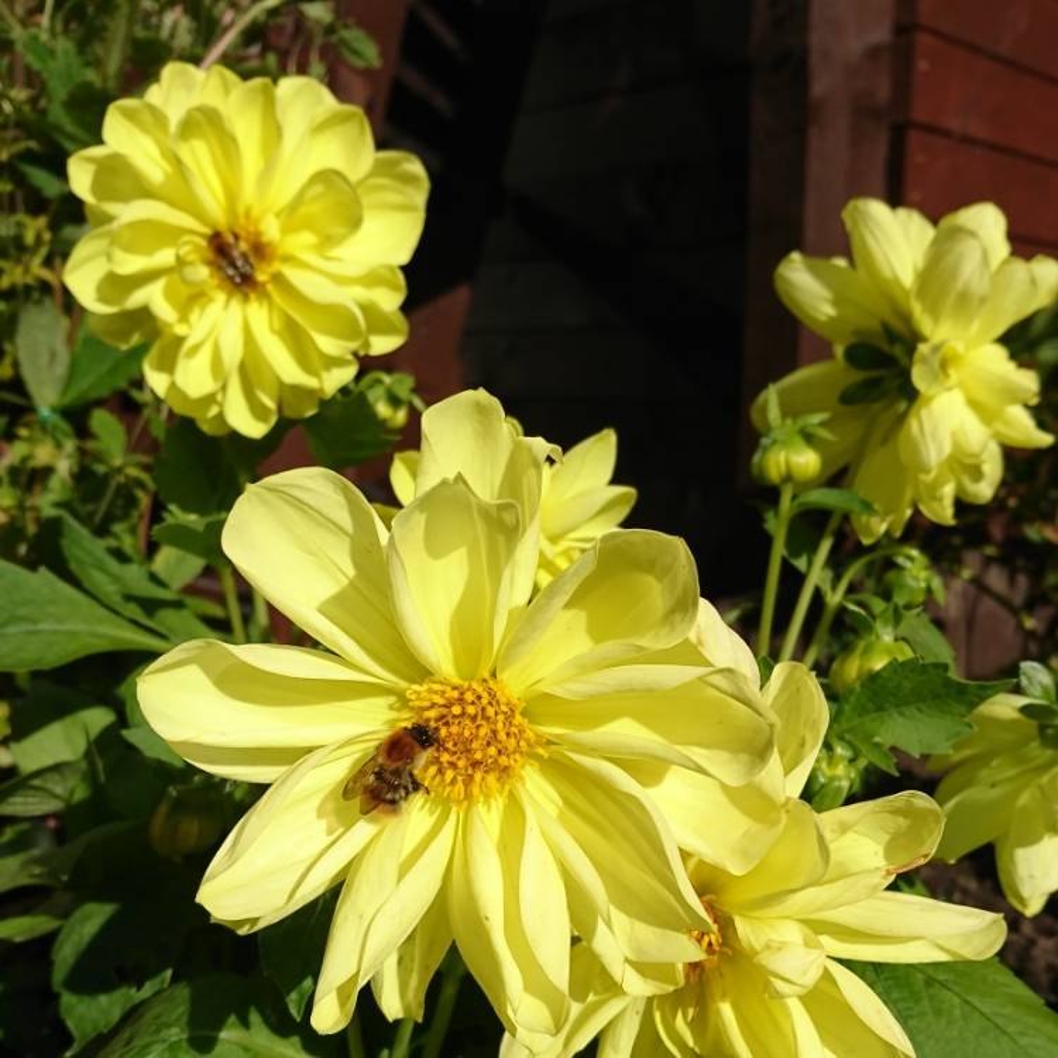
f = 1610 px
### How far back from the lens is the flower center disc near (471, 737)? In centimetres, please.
22.4

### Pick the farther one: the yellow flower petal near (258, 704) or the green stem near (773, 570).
green stem

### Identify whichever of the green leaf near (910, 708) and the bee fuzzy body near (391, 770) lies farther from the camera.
green leaf

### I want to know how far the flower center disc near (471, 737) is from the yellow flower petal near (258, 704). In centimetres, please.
3.0

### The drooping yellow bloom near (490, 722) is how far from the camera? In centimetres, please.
22.5

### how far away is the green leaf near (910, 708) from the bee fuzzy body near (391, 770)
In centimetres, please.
8.7

